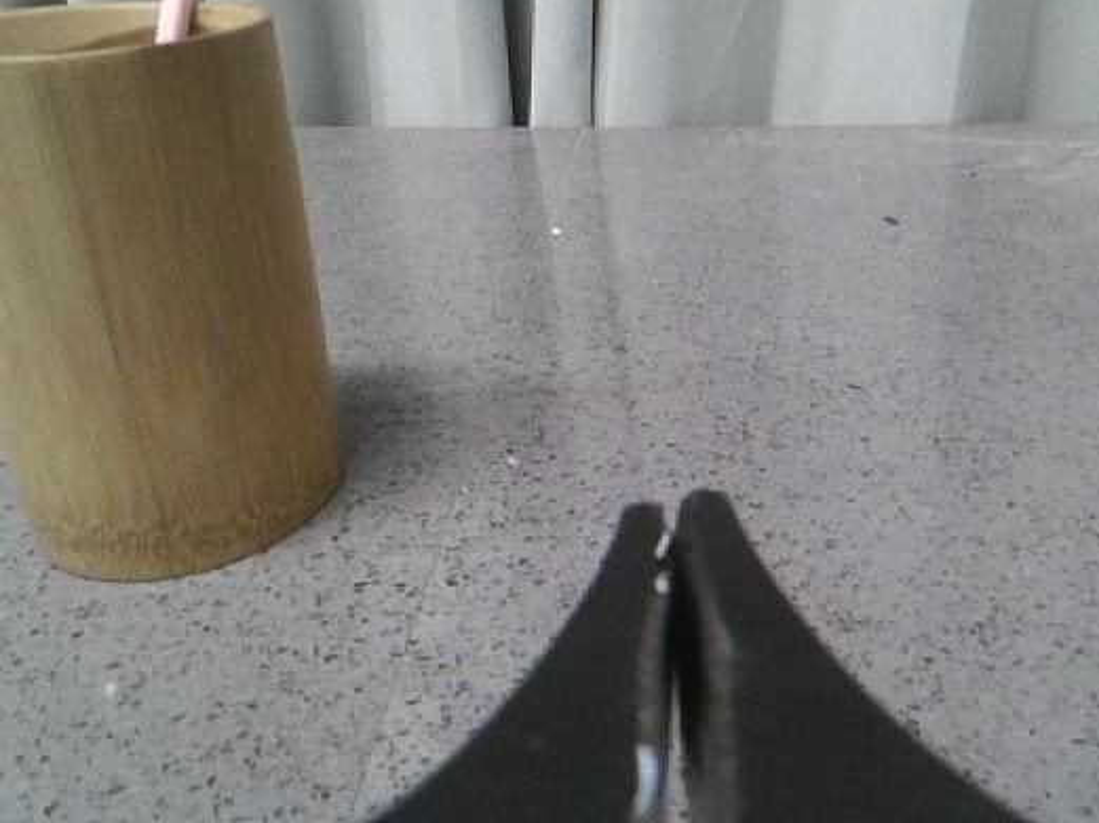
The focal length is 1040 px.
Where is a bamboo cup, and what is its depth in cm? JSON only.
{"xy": [171, 427], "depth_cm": 24.3}
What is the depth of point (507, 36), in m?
0.678
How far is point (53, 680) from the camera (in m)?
0.229
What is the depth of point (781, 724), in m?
0.070
